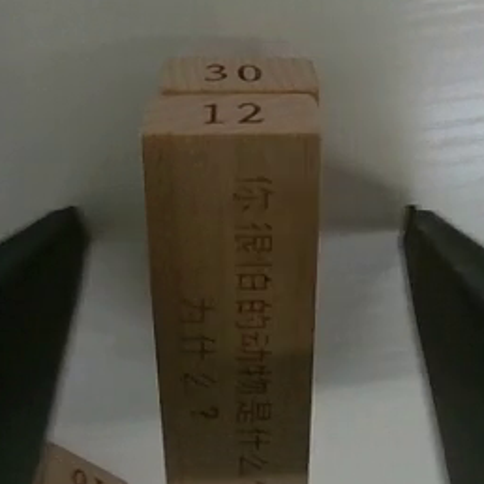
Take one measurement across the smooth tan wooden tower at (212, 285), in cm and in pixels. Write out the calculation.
Physical size: about 2.5 cm
Edge pixels: (150, 288), (315, 282)
Size in pixels = sqrt((315 - 150)^2 + (288 - 282)^2) = 165 px
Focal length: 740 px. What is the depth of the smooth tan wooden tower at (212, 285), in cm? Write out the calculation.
Distance = focal length * physical size / size in pixels = 740 * 2.5 / 165 = 11.2 cm
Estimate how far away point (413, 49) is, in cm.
13.9
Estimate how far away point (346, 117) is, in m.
0.144
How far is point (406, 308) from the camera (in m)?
0.163
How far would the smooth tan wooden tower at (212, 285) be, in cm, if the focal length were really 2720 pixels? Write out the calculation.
Distance = focal length * physical size / size in pixels = 2720 * 2.5 / 165 = 41.2 cm
